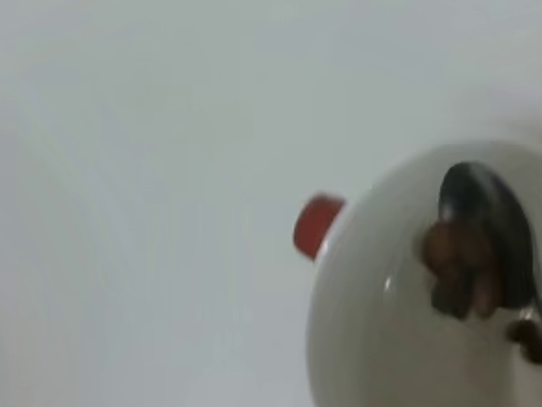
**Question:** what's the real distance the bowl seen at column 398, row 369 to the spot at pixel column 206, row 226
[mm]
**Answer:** About 185mm, straight-line.

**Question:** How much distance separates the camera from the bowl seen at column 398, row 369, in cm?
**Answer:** About 24.5cm from the camera.

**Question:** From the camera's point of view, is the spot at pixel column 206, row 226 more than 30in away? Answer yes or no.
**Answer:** No

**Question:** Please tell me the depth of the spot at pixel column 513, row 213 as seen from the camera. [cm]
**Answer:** 23.0cm, roughly.

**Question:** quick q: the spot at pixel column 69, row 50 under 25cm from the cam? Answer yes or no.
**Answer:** No

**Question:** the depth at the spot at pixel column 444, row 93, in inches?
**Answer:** Roughly 13.9in from the viewpoint.

